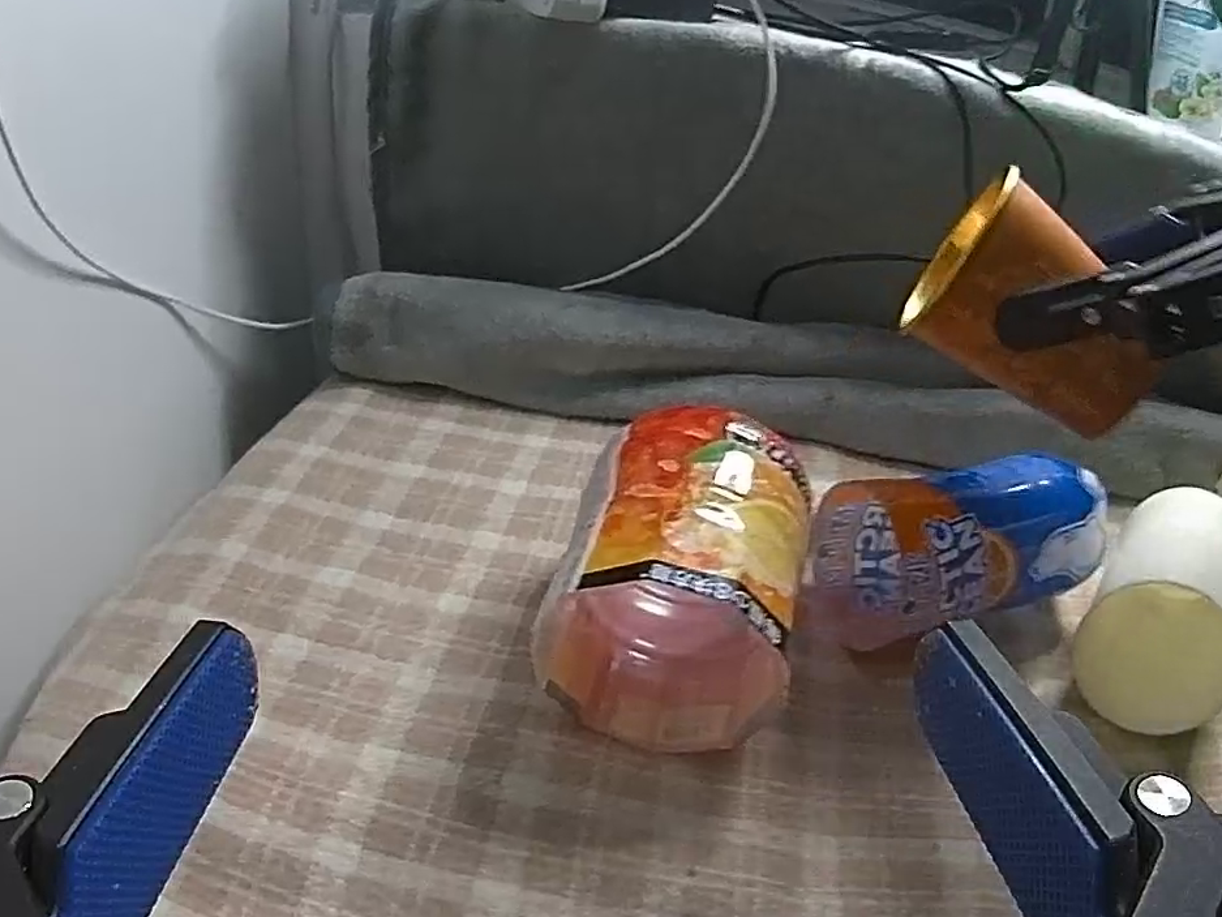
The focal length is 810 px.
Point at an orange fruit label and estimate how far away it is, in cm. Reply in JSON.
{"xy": [681, 581], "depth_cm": 20.9}
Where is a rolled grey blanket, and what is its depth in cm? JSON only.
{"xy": [551, 352], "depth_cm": 40.3}
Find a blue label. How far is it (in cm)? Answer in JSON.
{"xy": [950, 540], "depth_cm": 26.4}
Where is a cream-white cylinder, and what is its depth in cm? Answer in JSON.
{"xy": [1166, 613], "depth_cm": 22.9}
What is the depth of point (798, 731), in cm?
25.7
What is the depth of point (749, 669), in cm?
21.1
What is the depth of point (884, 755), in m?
0.247
